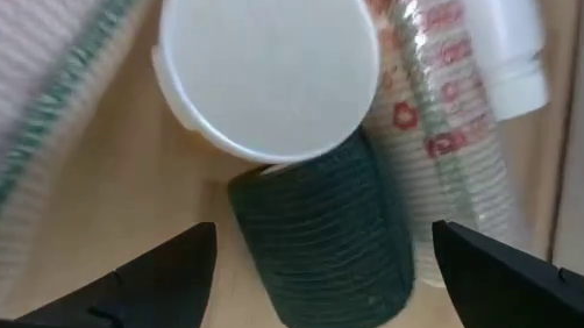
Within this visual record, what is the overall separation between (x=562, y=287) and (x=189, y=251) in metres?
0.075

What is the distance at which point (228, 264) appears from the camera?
0.443 feet

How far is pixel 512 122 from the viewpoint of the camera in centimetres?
19.0

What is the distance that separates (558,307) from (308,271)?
5.8 centimetres

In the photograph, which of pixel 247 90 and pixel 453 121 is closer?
pixel 247 90

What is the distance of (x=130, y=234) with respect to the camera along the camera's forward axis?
12.3 centimetres

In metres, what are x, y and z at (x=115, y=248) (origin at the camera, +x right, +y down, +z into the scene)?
(-0.057, 0.027, 0.122)

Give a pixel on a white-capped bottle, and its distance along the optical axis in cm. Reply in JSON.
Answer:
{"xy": [268, 65], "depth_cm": 7.3}

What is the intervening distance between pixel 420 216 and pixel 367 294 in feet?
0.133

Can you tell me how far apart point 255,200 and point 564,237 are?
7.14 inches

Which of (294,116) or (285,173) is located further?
(285,173)

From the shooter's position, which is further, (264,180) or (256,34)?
(264,180)

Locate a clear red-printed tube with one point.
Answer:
[441,99]

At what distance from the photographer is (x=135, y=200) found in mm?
124

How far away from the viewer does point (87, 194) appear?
0.119 metres

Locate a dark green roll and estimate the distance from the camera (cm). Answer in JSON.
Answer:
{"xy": [326, 261], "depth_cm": 10.2}

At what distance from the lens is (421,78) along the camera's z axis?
11.5 centimetres

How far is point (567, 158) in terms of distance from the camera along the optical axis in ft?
0.664

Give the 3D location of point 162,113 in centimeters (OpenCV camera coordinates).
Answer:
(-4.3, -1.7, 12.8)

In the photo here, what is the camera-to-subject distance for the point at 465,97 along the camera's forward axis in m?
0.120
